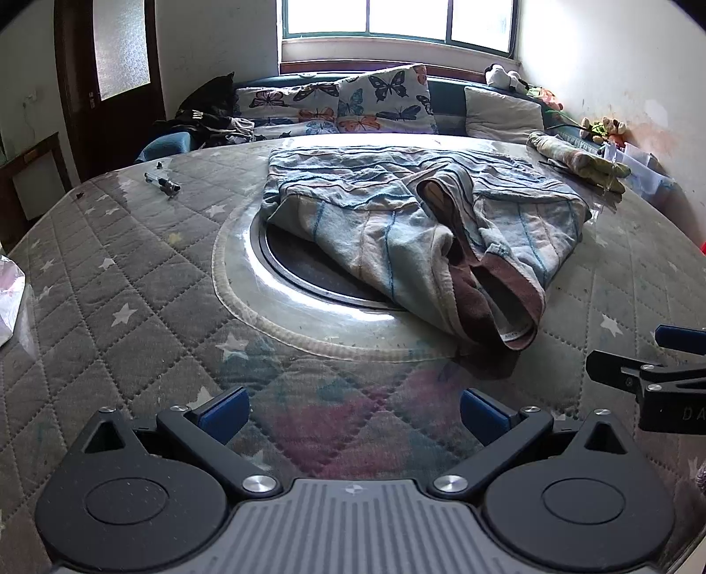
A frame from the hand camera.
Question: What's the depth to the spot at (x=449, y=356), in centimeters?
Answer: 18.9 cm

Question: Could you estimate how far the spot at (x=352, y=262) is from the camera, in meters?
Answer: 0.247 m

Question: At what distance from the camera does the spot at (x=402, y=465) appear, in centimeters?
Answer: 14.3 cm

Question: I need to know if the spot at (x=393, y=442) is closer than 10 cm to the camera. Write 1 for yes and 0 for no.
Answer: 0

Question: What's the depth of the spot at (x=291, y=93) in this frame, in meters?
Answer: 1.517 m

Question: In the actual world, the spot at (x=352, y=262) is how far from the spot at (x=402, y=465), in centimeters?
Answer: 15.3 cm

